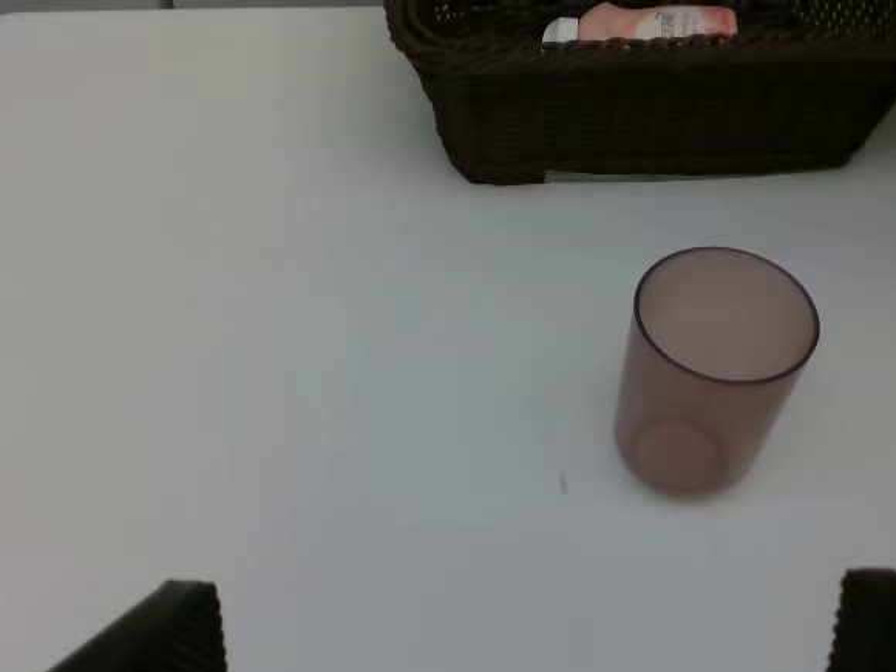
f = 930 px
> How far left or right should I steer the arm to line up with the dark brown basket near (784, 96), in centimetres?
right 14.5
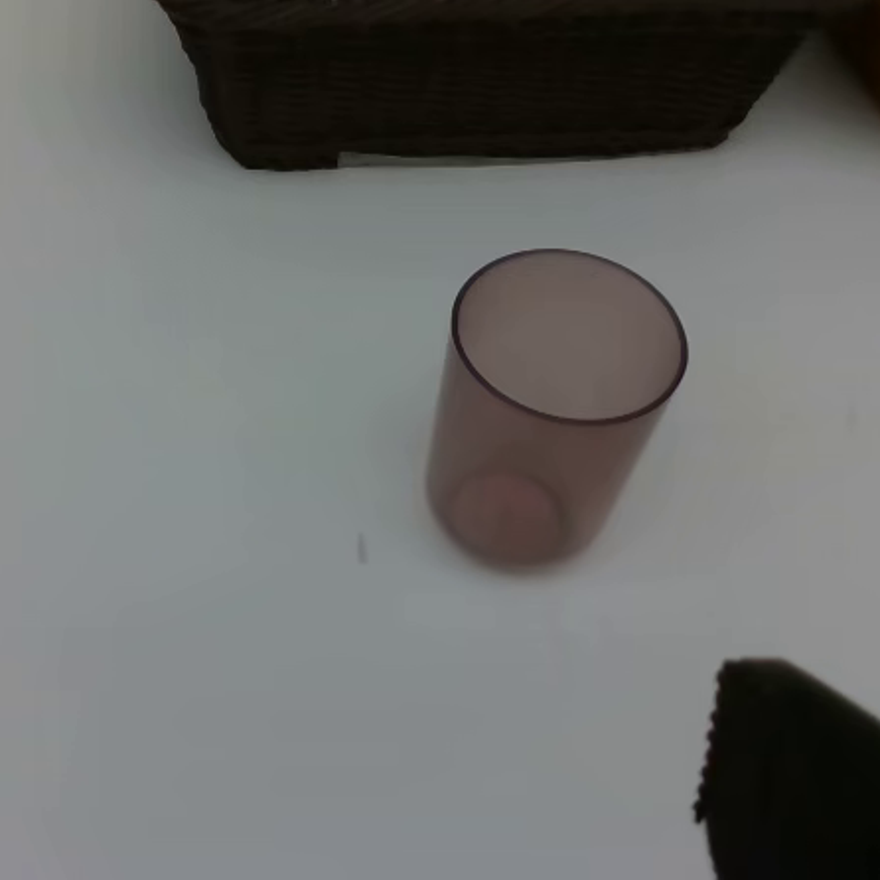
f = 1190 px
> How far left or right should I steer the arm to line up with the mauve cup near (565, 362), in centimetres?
right 9.0
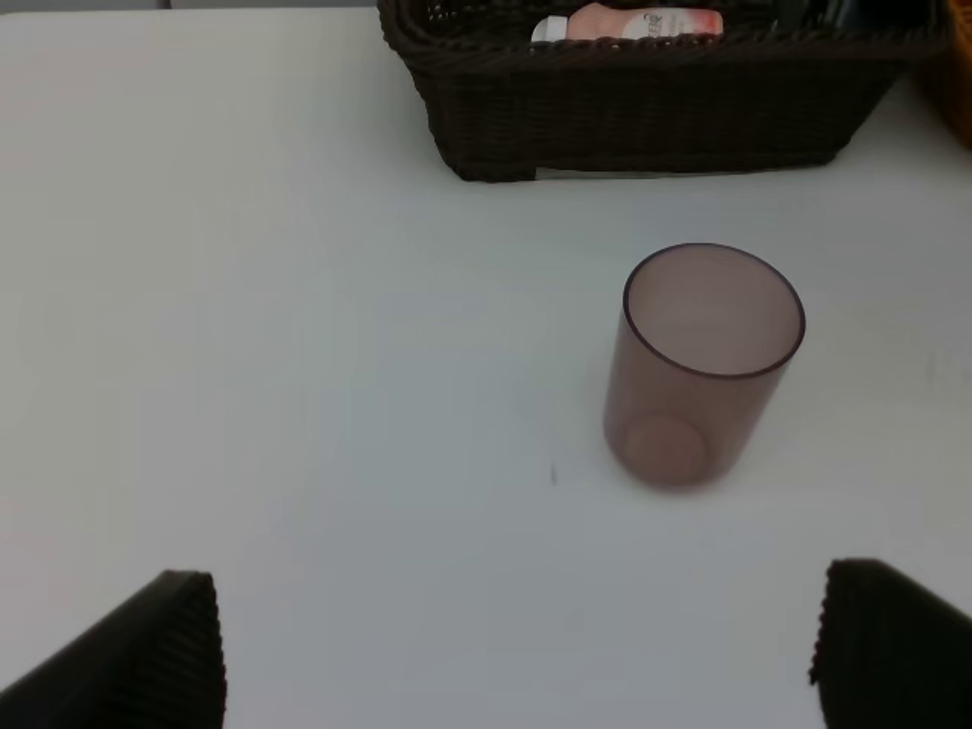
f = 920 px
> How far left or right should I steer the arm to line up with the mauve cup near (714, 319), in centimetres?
right 9.1
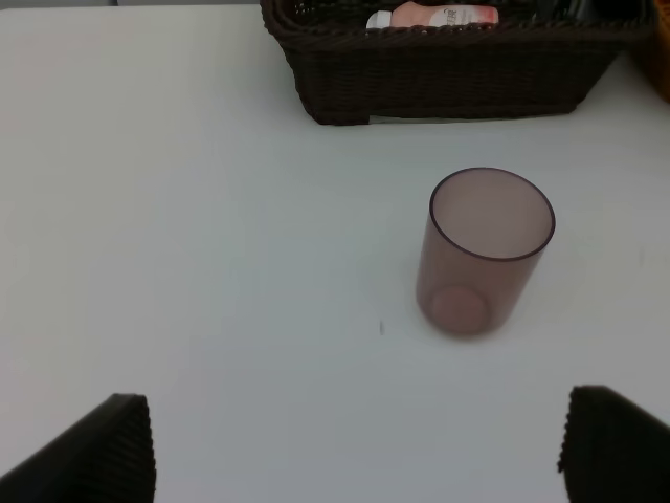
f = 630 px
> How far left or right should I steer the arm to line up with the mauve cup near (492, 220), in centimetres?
right 9.1
